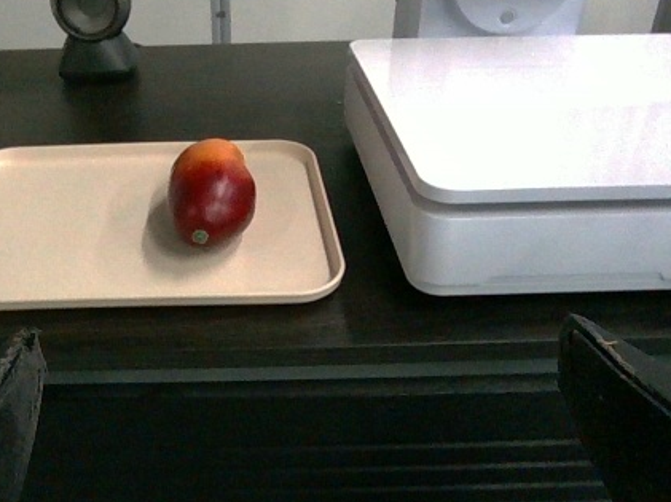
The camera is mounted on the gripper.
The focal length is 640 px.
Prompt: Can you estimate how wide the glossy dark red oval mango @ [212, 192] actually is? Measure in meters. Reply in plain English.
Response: Edge to edge, the glossy dark red oval mango @ [212, 192] spans 0.065 m.

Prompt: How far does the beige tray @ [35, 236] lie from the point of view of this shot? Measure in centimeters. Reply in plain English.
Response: Measured from the camera, the beige tray @ [35, 236] is 48.2 cm away.

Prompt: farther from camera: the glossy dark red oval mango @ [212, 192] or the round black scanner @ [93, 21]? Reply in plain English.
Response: Of the pair the glossy dark red oval mango @ [212, 192] and the round black scanner @ [93, 21], the one farther out is the round black scanner.

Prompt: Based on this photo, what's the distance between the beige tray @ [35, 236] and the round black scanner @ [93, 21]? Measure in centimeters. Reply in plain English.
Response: The estimated distance from the round black scanner @ [93, 21] to the beige tray @ [35, 236] is 35.5 cm.

